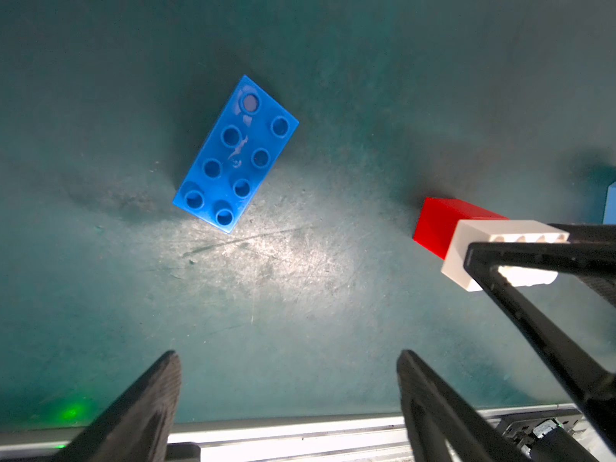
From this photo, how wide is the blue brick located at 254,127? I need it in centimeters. 3.0 centimeters.
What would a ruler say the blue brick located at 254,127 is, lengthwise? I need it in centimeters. 6.1 centimeters.
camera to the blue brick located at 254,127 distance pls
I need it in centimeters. 11.7 centimeters.
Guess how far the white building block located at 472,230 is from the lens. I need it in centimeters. 13.8 centimeters.
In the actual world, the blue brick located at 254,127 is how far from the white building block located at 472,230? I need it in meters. 0.123 meters.
